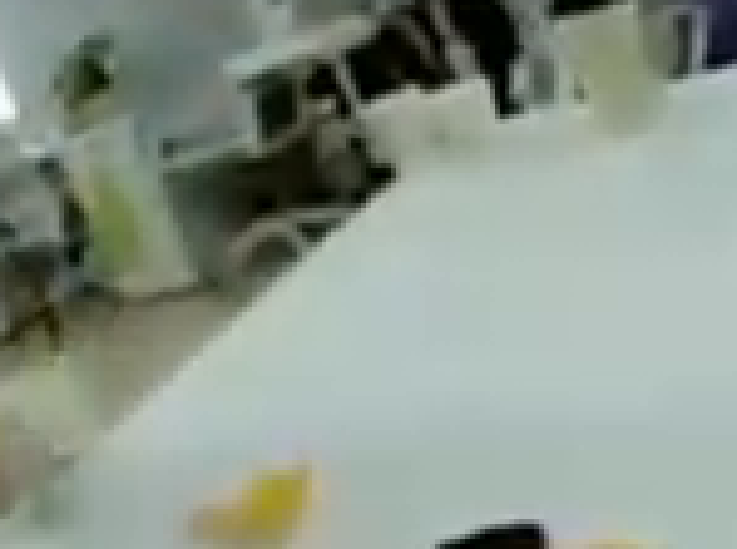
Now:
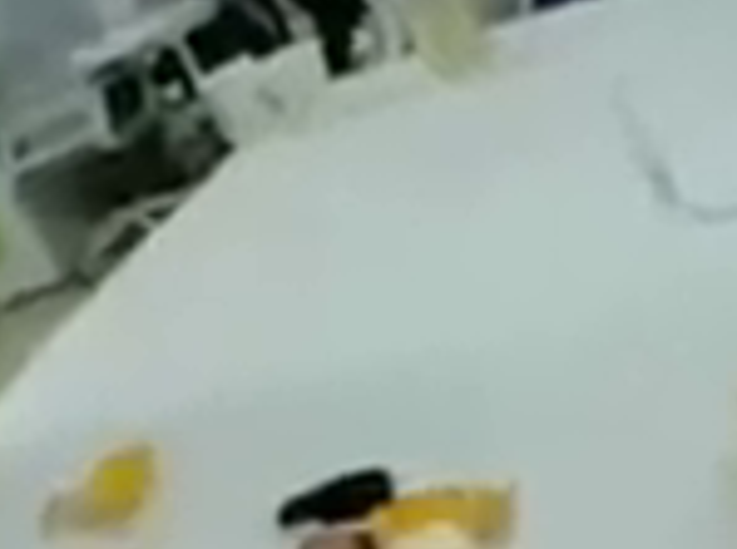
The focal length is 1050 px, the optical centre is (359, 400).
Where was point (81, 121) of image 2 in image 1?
[232, 127]
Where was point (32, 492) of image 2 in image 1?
[177, 503]
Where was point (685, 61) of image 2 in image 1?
out of view
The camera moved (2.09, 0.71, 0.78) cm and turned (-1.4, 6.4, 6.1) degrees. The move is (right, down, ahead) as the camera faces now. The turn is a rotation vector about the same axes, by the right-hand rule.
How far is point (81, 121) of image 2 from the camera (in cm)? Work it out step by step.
Match in image 1: (232, 127)
Lens distortion: too large to triangulate
Estimated depth ≈ 368.3 cm
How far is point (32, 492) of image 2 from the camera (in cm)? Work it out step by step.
Match in image 1: (177, 503)
Lens distortion: too large to triangulate
Estimated depth ≈ 57.8 cm
